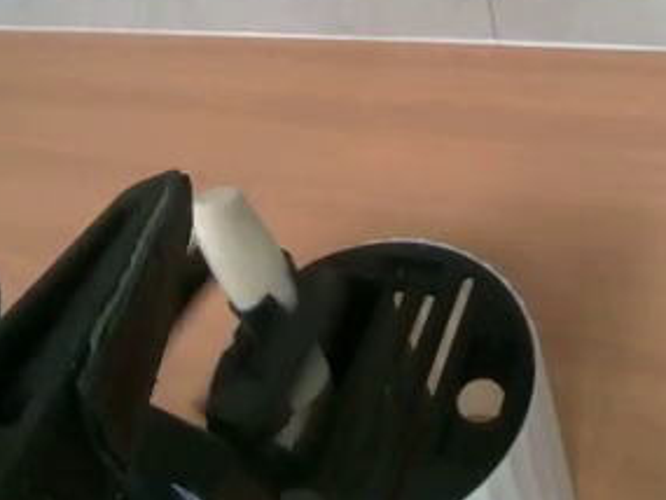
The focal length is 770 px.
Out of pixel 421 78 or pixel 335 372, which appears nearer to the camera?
pixel 335 372

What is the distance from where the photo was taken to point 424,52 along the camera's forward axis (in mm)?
836

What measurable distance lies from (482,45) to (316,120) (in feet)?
0.66

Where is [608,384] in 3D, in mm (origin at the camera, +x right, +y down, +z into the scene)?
(196, 96, 522)

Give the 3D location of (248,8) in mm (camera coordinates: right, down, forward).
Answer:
(-98, -289, 911)

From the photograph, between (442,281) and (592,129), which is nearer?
(442,281)

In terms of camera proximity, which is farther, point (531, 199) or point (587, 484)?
point (531, 199)

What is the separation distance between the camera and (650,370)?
51.9 centimetres

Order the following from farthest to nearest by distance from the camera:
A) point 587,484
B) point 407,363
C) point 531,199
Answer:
point 531,199, point 587,484, point 407,363

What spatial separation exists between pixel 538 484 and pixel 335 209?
17.01 inches

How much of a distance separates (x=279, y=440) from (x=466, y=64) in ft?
1.86

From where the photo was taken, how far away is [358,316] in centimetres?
37.5

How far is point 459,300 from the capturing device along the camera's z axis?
36.2 cm

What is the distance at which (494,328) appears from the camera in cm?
34.7

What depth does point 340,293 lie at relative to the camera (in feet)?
1.23

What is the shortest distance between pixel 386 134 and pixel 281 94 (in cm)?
16.0

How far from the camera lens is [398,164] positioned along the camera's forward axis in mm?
755

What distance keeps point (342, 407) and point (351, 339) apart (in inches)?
1.45

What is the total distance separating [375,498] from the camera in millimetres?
307

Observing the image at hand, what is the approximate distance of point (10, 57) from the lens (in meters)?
1.11

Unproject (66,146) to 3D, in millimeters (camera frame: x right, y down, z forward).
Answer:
(-322, -129, 968)

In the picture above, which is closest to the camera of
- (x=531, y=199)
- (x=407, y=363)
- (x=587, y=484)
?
(x=407, y=363)

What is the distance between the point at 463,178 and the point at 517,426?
1.400 ft
